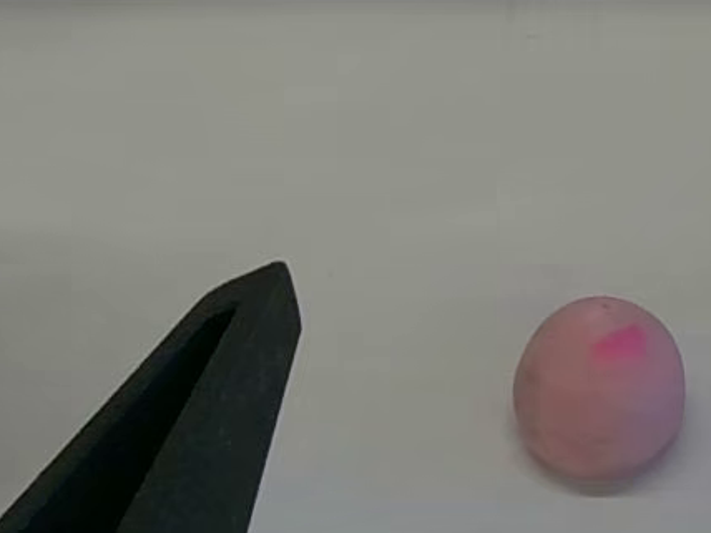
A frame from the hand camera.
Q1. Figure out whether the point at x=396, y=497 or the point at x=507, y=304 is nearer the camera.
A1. The point at x=396, y=497

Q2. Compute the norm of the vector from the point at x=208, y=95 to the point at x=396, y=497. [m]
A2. 0.335 metres

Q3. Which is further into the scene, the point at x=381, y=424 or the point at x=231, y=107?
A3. The point at x=231, y=107

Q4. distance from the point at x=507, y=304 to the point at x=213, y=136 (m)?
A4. 0.219 metres

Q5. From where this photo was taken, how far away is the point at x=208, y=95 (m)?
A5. 0.633 metres

